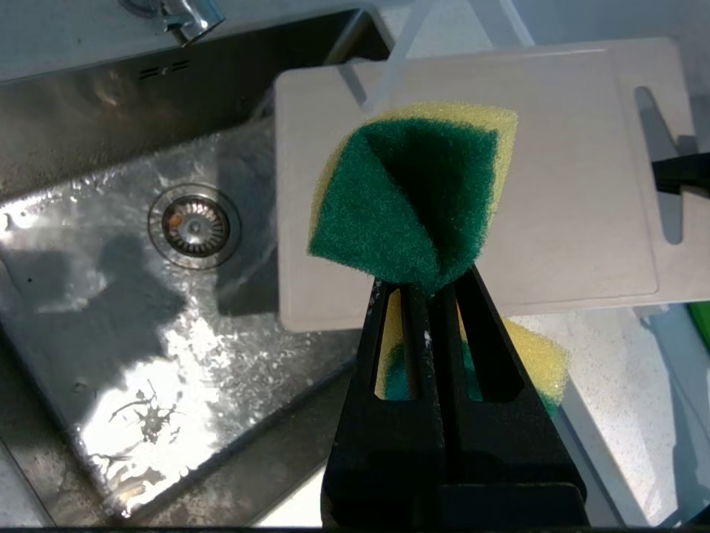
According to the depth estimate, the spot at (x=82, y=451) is 532 millimeters from the camera.
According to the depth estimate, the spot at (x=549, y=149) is 411 millimeters from the camera.
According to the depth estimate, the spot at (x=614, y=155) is 407 millimeters from the camera.
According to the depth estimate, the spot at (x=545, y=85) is 422 millimeters from the camera.
